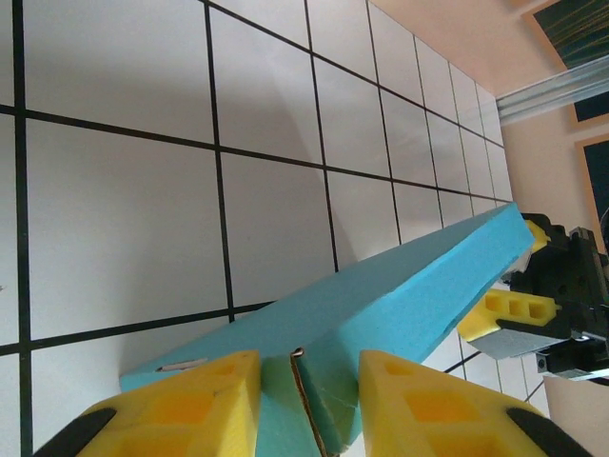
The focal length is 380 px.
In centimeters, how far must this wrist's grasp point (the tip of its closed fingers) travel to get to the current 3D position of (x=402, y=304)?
4.7

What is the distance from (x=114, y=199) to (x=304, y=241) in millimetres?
132

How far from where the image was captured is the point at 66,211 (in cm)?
17.0

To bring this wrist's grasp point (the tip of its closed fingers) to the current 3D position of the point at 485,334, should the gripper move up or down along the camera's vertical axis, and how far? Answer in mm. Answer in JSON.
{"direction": "down", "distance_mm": 30}

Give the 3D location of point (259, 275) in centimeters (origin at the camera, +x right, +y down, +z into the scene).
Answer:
(-2.8, 2.9, 24.1)

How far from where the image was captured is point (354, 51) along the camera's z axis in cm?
36.3

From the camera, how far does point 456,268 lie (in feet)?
0.514

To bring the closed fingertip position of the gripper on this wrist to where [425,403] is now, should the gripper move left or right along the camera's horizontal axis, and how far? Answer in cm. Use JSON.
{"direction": "right", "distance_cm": 2.2}

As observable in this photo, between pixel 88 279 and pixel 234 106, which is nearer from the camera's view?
pixel 88 279

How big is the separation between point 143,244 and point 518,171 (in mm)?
692

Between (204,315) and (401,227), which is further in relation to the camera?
(401,227)

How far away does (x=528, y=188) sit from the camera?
669 millimetres

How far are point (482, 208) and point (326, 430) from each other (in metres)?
0.529

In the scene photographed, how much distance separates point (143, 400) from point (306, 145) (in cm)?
24.8

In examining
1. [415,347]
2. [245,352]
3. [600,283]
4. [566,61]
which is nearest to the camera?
[245,352]

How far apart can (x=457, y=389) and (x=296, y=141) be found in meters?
0.239

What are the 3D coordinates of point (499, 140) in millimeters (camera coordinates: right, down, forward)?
(343, -157, 652)

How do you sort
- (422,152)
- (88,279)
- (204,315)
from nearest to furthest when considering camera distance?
(88,279), (204,315), (422,152)

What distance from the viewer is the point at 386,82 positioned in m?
0.399

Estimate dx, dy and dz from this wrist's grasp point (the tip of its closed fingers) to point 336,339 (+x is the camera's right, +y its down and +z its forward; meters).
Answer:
(0.008, -0.005, 0.007)

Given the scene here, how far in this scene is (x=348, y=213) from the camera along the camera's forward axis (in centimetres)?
31.7

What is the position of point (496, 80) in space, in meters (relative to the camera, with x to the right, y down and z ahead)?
(0.317, -0.246, 0.611)

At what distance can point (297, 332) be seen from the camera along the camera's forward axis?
4.45 inches

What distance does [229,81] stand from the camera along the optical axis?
0.248 m

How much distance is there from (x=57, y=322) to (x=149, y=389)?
4.72 inches

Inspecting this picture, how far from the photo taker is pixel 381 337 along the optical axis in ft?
0.372
